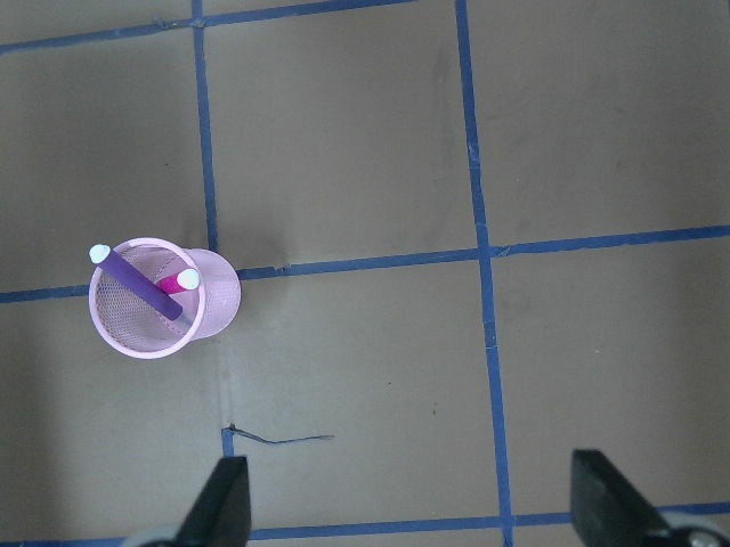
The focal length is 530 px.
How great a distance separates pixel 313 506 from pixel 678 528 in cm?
42.3

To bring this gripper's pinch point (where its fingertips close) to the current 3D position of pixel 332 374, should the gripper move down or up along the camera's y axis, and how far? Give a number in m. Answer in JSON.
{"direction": "down", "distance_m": 0.034}

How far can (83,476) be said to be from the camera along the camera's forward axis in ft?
1.638

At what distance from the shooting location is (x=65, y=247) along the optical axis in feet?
1.649

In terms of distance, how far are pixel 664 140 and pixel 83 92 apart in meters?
0.534

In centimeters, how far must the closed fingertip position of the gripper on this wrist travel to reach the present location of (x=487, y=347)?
32.8

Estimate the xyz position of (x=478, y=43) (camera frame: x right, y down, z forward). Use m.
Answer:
(0.100, -0.207, 0.477)

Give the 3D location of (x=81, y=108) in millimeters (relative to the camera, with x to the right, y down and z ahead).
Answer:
(-271, -157, 503)

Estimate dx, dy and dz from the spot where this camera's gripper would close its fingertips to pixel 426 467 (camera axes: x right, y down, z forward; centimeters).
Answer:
(4.1, 11.7, 31.6)

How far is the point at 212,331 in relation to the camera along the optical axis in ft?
1.504

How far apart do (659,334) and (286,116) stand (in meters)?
0.385

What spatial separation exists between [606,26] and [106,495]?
62.7 cm

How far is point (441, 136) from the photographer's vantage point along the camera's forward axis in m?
0.479

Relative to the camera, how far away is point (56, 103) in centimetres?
50.5

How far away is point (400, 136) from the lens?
48.1 centimetres

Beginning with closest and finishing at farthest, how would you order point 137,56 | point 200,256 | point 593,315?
1. point 200,256
2. point 593,315
3. point 137,56

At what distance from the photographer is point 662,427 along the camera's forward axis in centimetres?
46.2

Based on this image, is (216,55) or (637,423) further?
(216,55)

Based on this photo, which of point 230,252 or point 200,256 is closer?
point 200,256

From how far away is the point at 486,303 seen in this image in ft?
1.556

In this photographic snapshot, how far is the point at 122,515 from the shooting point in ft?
1.628

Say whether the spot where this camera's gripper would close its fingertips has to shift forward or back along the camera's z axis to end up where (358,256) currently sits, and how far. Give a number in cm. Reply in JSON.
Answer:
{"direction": "forward", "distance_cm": 32.3}

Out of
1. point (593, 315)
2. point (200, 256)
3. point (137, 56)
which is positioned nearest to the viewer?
point (200, 256)

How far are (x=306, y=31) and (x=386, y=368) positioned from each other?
318 mm

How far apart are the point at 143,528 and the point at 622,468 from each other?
1.442 ft

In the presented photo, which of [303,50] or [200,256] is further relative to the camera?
[303,50]

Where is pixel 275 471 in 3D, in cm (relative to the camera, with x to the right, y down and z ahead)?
(-8.4, 18.1, 48.6)
